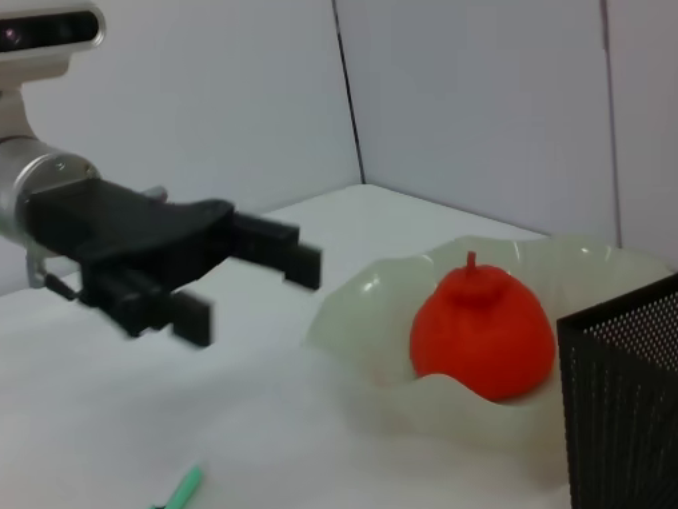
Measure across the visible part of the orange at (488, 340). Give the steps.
True size ≈ 8.3 cm
Edge pixels: (426, 302), (548, 377)
Size in pixels = sqrt((548 - 426)^2 + (377 - 302)^2) = 143 px
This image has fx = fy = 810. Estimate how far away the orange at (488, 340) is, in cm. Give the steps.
Depth = focal length * true size / size in pixels = 810 * 8.3 / 143 = 47.0 cm
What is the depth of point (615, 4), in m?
0.576
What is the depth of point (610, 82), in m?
0.602
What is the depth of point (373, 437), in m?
0.478
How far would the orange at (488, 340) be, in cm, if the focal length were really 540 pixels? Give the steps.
Depth = focal length * true size / size in pixels = 540 * 8.3 / 143 = 31.3 cm
